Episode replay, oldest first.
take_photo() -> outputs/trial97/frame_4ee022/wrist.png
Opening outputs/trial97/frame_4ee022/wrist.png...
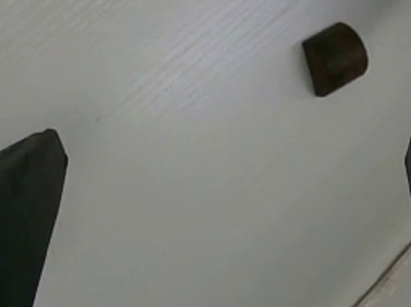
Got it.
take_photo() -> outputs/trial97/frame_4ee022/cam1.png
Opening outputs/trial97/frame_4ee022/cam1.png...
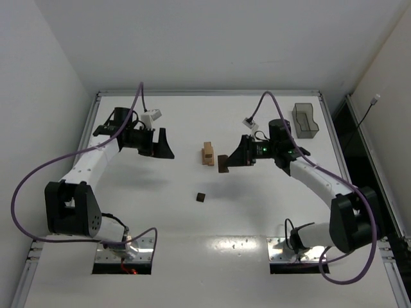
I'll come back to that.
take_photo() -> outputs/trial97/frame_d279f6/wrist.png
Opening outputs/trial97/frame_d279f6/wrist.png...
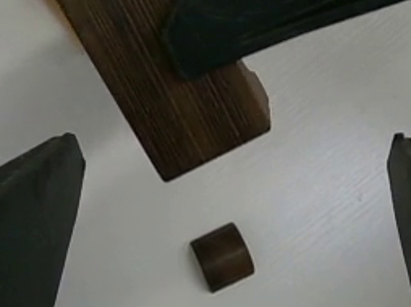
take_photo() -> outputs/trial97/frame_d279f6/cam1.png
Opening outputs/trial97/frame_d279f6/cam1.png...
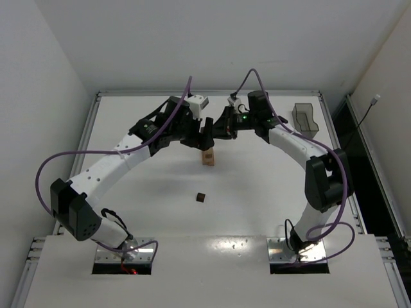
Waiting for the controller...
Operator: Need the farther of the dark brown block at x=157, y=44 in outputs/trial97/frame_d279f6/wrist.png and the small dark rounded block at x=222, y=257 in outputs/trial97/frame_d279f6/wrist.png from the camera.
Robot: The small dark rounded block.
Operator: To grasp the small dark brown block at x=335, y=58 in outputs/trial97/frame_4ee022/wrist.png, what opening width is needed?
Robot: 3.4 cm.
